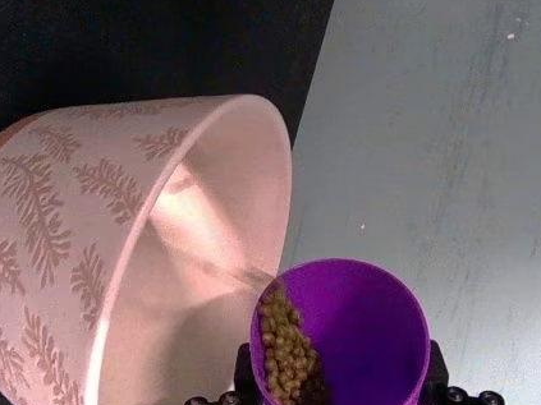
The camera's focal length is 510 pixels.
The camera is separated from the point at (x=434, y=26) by 28.7 in.
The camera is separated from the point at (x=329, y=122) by 30.1 in.
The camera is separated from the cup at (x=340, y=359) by 6.9 in.
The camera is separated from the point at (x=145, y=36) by 8.9 in.
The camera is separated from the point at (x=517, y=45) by 27.2 in.
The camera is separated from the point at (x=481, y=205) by 27.1 in.
